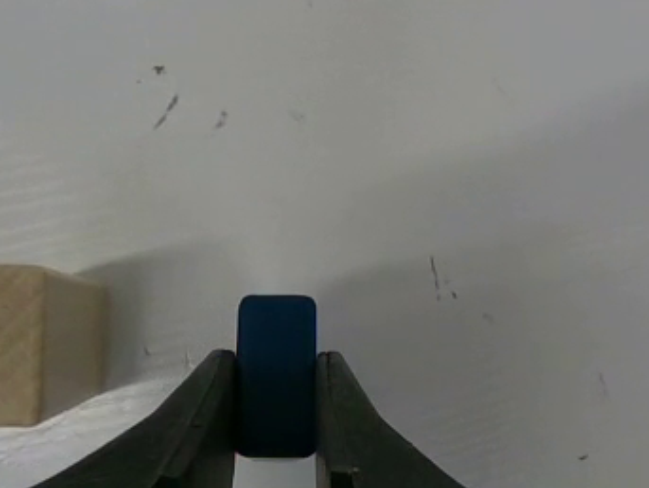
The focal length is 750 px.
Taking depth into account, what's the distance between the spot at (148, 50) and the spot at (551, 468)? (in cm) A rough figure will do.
Approx. 16 cm
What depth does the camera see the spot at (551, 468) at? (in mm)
Approx. 201 mm
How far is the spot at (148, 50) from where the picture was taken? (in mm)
Approx. 202 mm
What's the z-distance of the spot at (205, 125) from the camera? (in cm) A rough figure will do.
Approx. 20 cm
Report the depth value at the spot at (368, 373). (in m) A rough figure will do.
Approx. 0.20 m
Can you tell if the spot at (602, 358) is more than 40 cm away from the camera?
No
